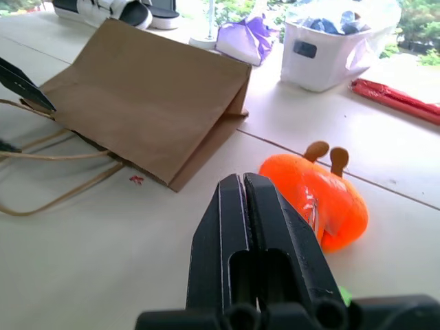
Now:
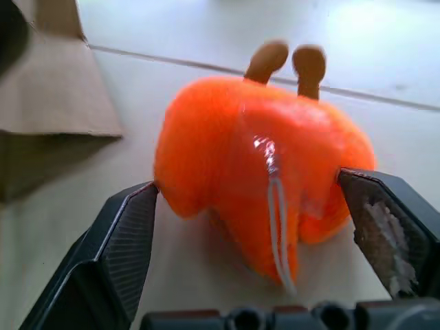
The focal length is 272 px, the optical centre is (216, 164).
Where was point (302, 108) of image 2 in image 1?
[333, 177]
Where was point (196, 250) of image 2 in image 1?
hidden
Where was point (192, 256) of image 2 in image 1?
hidden
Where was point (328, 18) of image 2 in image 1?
[353, 129]
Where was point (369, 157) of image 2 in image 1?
[364, 209]
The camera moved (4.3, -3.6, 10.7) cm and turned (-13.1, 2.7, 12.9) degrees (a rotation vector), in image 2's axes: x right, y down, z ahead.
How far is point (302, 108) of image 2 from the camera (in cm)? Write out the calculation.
Match in image 1: (333, 177)
Lens distortion: small
Corrected for the turn = (333, 177) rotated by (13.1, -2.7, -12.9) degrees = (314, 90)
Disparity in y = 90 - 108 = -18 px
Pixels from centre = 90 - 164 = -74 px
Depth = (focal length * move down - pixels from centre * move ahead) / disparity = (272 * (-3.6) - (-74) * 10.7) / (-18) = (-979.2 - (-791.8)) / (-18) = -187.4 / (-18) = 10.4 cm
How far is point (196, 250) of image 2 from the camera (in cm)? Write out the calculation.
Match in image 1: hidden, so can't triangulate
Depth ~ 11.1 cm
